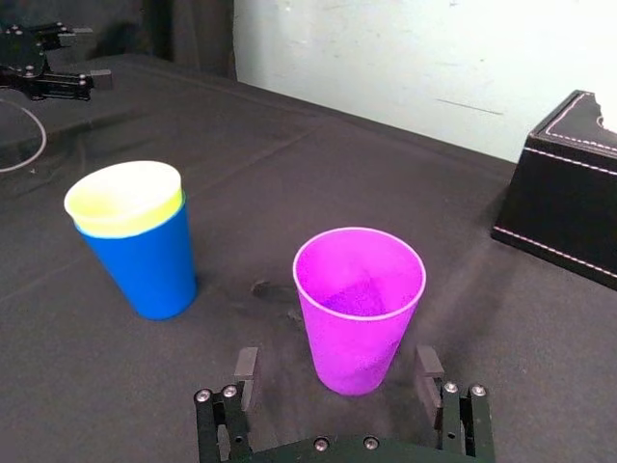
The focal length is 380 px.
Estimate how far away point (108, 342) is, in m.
0.25
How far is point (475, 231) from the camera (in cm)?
33.5
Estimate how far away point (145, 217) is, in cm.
20.2
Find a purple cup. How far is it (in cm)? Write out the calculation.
Position in the image: (361, 277)
Edge pixels: (349, 228), (383, 377)
Size in pixels = √((383 − 349)² + (377 − 228)²) = 153 px
Real size ≈ 8.5 cm
Distance = focal length × real size ÷ size in pixels = 380 × 8.5 ÷ 153 = 21.1 cm
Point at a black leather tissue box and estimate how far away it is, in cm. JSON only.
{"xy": [557, 216], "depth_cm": 28.0}
